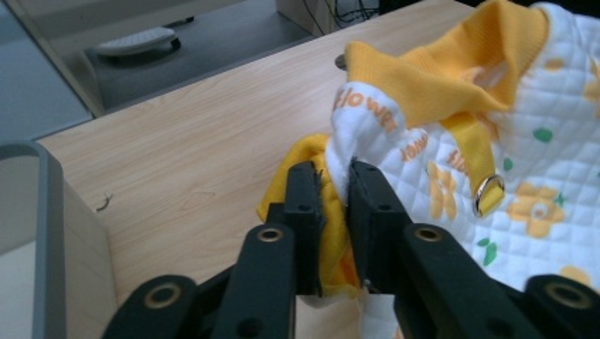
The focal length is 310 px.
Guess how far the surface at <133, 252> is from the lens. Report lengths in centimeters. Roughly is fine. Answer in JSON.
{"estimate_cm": 24}
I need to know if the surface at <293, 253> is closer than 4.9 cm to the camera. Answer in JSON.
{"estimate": false}
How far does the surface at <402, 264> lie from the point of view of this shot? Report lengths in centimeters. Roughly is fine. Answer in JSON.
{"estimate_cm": 7}
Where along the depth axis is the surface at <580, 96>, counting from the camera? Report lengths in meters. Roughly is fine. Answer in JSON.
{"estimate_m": 0.14}
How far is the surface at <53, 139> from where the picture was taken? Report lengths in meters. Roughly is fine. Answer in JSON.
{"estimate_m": 0.35}
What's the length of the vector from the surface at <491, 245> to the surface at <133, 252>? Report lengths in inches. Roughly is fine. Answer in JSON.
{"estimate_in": 10}
